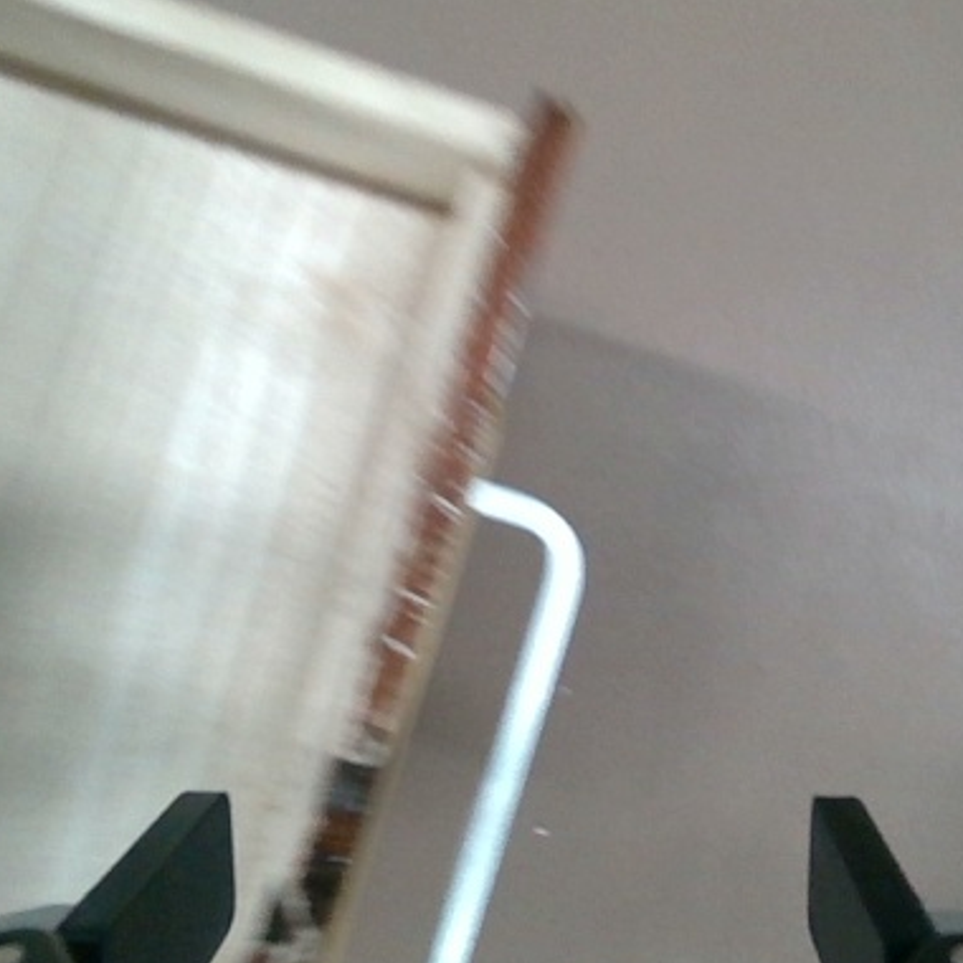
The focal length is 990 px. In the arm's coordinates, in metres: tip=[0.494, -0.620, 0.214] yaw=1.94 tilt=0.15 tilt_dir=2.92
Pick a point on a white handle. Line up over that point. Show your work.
White handle: pixel (525, 695)
Going straight down, the gripper lands at: (512, 659)
Offset right in the picture ≈ 0.005 m
Offset up in the picture ≈ -0.014 m
Picture right, in the arm's axes = (cos(yaw), sin(yaw)) = (cos(1.94), sin(1.94)) = (-0.361, 0.933)
Picture up, in the arm's axes = (-sin(yaw), cos(yaw)) = (-0.933, -0.361)
Move = offset right · picture right + offset up · picture up = 0.005 · (-0.361, 0.933) + (-0.014) · (-0.933, -0.361) = (0.011, 0.010) m
Goal = tip + move = (0.494, -0.620) + (0.011, 0.010) = (0.505, -0.610) m
Length of the move = √(0.011² + 0.010²) = 0.015 m
Lined up before moving (within 0.02 m)? 0.015 < 0.02, so yes
